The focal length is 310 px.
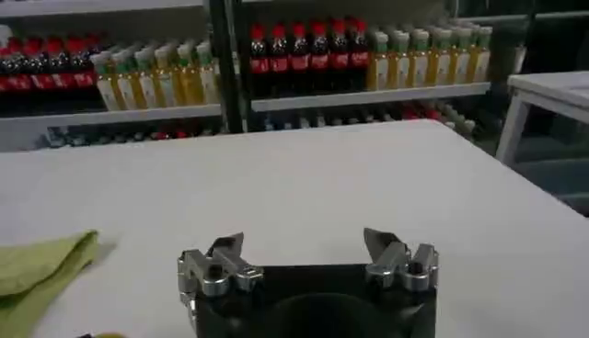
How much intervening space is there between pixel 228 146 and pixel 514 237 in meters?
0.471

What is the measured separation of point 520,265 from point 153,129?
54.04 inches

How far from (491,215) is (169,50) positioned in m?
1.110

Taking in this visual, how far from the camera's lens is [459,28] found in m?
1.070

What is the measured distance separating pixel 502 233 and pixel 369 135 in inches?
12.46

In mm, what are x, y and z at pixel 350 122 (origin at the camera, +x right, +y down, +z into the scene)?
(220, -222, 1297)

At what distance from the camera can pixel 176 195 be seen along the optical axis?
446 millimetres

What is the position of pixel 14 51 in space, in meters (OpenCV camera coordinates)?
(-0.964, -0.418, 1.028)

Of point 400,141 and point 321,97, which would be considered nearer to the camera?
point 400,141

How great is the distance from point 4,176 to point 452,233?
2.345 feet

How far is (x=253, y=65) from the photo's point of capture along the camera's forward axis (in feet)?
3.500

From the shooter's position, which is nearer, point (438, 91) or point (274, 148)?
point (274, 148)

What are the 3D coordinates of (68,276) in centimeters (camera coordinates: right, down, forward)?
(-23.5, 10.4, 30.8)

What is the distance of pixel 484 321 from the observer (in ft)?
0.811

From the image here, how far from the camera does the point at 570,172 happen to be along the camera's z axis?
6.128ft

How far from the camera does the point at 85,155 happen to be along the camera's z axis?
0.590m

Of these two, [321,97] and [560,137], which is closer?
[321,97]

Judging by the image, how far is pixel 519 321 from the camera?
0.246 meters

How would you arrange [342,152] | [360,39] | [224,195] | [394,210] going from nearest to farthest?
[394,210]
[224,195]
[342,152]
[360,39]

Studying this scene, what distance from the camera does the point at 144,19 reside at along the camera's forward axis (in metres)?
1.236

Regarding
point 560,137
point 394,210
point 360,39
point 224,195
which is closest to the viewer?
point 394,210

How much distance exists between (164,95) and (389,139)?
2.840 ft

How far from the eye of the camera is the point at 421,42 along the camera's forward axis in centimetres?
106.0
